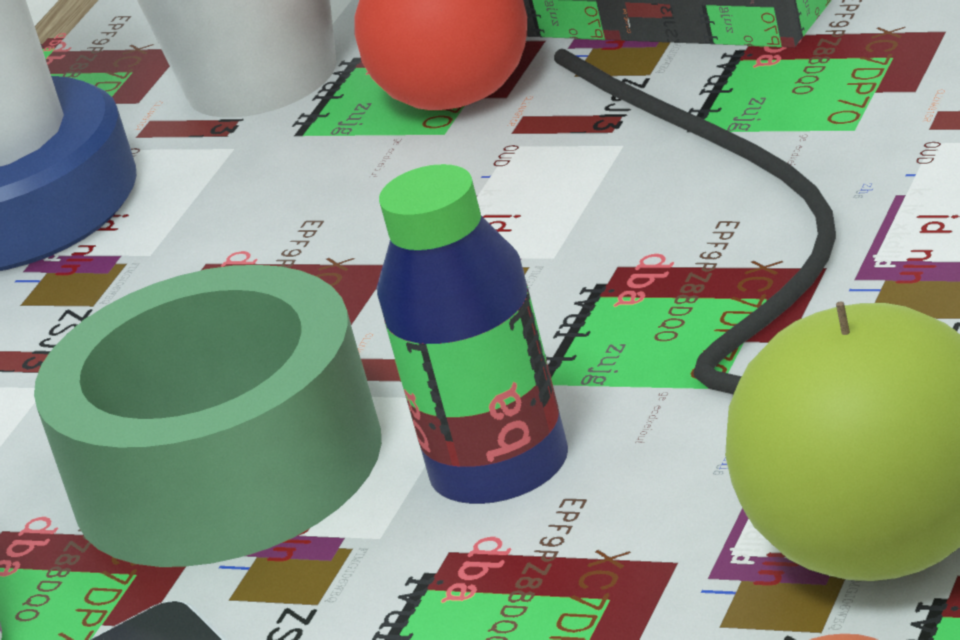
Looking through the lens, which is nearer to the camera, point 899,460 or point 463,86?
point 899,460

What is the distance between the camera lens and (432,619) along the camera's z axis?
104.1 cm

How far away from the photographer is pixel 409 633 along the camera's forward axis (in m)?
1.038

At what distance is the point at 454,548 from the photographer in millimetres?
1071

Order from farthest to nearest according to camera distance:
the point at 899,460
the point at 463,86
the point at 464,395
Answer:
the point at 463,86 > the point at 464,395 > the point at 899,460

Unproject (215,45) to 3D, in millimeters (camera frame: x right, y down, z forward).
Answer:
(-105, -109, 1338)

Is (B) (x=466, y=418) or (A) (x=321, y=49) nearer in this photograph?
(B) (x=466, y=418)

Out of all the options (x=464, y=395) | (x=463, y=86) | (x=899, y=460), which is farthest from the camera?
(x=463, y=86)

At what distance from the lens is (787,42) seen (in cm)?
130.5

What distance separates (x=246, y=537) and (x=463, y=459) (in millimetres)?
76

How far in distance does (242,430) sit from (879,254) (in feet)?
0.785

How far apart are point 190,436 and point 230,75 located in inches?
12.11

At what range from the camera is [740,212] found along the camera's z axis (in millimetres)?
1209

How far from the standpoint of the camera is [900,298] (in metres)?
1.137

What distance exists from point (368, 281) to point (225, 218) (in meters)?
0.090

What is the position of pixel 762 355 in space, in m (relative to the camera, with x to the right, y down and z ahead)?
(0.083, 0.010, 0.995)

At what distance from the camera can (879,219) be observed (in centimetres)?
118.3

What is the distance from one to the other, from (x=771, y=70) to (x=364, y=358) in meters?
0.219

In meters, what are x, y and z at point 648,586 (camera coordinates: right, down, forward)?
(0.052, 0.082, 1.031)

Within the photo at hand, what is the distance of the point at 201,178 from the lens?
132.4cm

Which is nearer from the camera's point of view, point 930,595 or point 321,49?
point 930,595

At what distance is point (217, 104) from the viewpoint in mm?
1361

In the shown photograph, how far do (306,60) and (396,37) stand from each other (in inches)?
2.98
